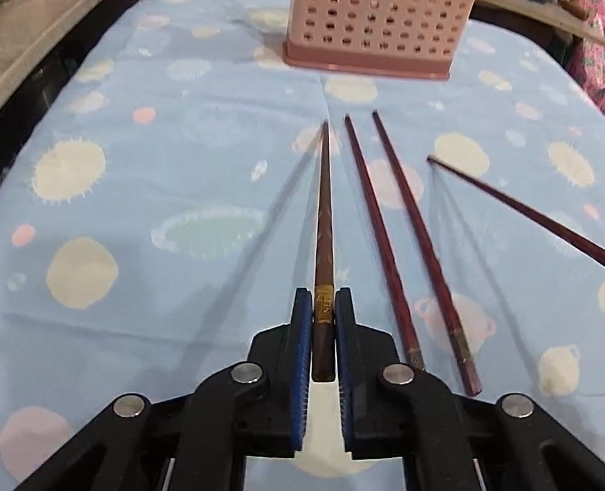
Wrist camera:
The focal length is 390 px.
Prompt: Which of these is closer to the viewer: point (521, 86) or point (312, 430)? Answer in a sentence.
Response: Weighing point (521, 86) against point (312, 430) for camera distance, the nearer is point (312, 430).

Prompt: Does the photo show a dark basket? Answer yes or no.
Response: No.

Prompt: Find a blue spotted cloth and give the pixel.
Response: (172, 168)

